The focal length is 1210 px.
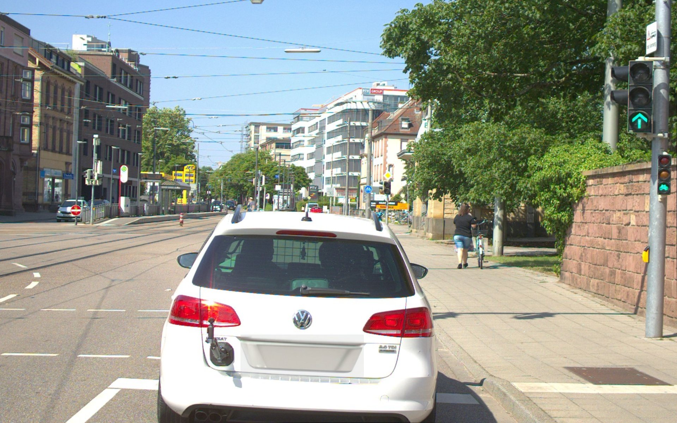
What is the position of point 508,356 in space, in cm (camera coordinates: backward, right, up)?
(-1260, 180, -155)

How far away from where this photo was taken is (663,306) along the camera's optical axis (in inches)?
542

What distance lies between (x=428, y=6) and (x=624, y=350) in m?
13.5

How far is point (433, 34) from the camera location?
2689 centimetres

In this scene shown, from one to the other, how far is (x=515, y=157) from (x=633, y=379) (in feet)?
98.2

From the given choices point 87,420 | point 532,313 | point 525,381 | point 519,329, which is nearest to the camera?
point 87,420

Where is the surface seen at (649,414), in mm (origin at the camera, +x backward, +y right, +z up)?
(-8534, 2214, -1455)

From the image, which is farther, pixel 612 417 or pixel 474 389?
pixel 474 389

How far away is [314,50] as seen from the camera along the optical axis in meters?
57.2

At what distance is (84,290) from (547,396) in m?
11.8

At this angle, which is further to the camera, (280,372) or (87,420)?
(87,420)

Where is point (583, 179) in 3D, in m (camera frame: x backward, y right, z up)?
(-20.52, 4.20, 0.46)

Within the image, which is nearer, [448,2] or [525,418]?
[525,418]

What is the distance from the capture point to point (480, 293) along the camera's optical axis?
20255 mm

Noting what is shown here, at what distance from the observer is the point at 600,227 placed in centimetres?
2005

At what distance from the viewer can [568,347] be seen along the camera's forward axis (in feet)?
43.8

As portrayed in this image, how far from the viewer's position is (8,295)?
18.6m

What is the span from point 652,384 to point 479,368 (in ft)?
6.50

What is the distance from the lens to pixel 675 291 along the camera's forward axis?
51.1 feet

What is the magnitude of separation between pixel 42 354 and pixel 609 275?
10584 millimetres

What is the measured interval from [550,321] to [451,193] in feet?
119

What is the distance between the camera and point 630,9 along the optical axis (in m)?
23.4

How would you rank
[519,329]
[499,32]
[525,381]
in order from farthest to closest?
[499,32] > [519,329] > [525,381]
